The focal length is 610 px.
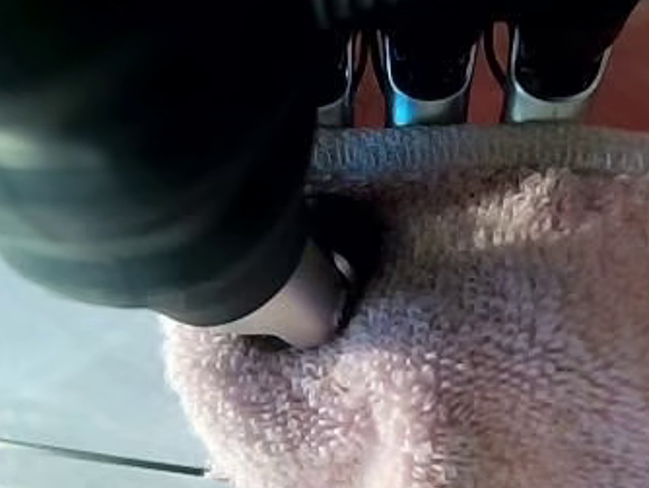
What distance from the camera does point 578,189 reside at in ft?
0.337

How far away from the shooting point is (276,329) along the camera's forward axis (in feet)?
0.271

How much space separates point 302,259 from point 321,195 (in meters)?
0.018

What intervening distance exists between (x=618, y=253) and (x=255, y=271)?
60 mm

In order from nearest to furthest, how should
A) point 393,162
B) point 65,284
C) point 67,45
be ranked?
point 67,45, point 65,284, point 393,162

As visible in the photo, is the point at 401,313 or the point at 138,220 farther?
the point at 401,313

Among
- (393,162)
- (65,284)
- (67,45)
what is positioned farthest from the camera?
(393,162)

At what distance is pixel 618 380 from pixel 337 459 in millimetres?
45

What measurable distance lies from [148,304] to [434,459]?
0.143 ft

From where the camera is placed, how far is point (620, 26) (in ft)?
0.314

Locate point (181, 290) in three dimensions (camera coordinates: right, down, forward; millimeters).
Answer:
(-17, 6, 73)

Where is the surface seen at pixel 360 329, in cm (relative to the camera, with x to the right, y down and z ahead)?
(0.5, 1.3, 9.0)

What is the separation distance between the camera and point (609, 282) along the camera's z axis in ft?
0.309

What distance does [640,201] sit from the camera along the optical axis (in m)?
0.104

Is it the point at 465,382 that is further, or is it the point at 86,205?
the point at 465,382

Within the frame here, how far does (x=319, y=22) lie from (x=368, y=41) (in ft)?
0.133

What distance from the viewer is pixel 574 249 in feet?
0.313

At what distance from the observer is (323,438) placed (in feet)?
0.297

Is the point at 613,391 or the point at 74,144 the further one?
the point at 613,391

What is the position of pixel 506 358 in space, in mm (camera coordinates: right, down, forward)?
(26, 16, 85)

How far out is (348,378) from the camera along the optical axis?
8.9 cm

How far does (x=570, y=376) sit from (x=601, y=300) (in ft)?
0.045

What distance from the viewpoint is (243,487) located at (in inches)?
3.89
